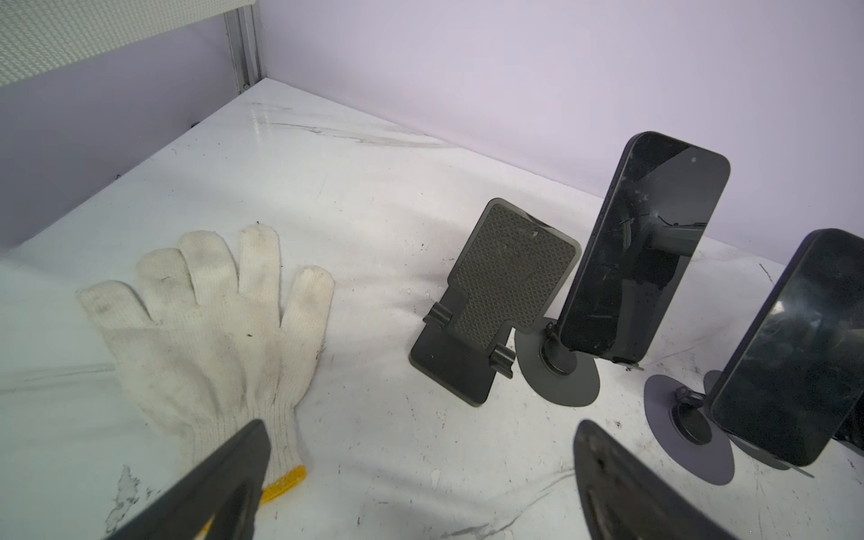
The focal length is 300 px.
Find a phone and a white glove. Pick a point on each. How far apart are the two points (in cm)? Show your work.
Phone: at (670, 178), depth ≈ 19.8 cm
White glove: at (214, 368), depth ≈ 20.5 cm
Difference in the image plane ≈ 32.5 cm
Depth difference = 20.5 − 19.8 = 0.7 cm
Distance = √(difference in the image plane² + depth difference²) = √(32.5² + 0.7²) = 32.5 cm
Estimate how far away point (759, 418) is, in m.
0.211
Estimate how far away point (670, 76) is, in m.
0.396
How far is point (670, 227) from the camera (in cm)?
20.5
